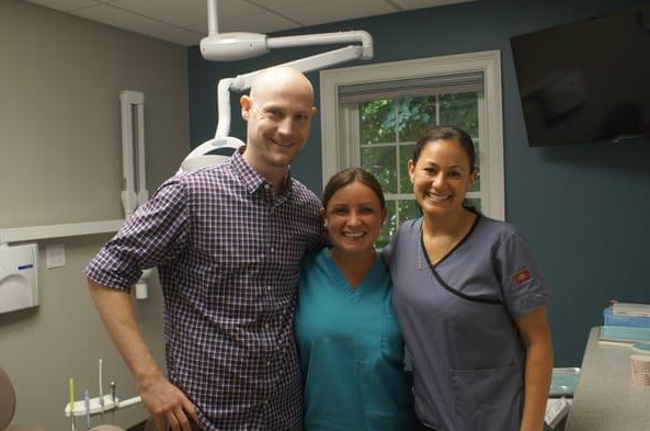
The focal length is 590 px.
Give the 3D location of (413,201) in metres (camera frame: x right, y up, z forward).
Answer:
(0.53, 0.08, 3.51)

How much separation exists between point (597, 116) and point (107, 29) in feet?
8.52

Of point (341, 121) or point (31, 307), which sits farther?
point (341, 121)

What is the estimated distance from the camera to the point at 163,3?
9.52 ft

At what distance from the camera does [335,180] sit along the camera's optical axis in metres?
1.49

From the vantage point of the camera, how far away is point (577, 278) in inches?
117

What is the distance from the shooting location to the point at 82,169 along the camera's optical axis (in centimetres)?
316

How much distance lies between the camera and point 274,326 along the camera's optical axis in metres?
1.41

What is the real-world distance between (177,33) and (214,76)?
413mm

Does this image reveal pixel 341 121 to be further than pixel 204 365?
Yes

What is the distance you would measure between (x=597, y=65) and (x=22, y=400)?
307 centimetres

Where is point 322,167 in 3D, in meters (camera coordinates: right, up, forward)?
(-0.01, 0.29, 3.55)

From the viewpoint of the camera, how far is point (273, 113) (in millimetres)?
1393

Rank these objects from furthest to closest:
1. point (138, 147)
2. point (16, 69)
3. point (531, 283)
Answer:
point (138, 147) → point (16, 69) → point (531, 283)

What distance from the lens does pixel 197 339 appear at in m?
1.37

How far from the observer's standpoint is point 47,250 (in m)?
2.97

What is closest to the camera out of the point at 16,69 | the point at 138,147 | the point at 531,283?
the point at 531,283

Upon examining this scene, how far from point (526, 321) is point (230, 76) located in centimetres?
297

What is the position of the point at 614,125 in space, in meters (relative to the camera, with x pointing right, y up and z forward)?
(1.29, 0.40, 2.64)

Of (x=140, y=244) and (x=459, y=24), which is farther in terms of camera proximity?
(x=459, y=24)

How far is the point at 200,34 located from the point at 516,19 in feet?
5.96

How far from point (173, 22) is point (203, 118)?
0.78 metres

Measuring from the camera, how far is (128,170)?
11.0ft
